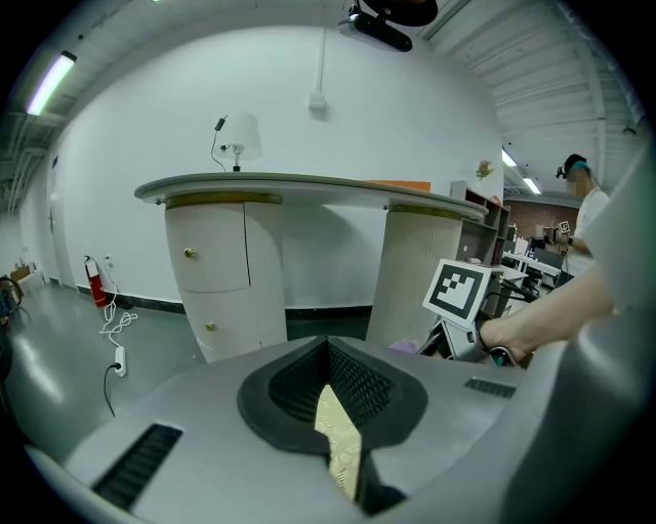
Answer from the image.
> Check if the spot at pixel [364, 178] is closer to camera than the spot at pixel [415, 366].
No.
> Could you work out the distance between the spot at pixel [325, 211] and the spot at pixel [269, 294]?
About 21.3 in.
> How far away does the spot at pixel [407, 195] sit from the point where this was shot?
About 12.9 in.
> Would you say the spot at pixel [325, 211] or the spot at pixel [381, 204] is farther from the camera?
The spot at pixel [325, 211].
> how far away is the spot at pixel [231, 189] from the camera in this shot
About 11.3 in.
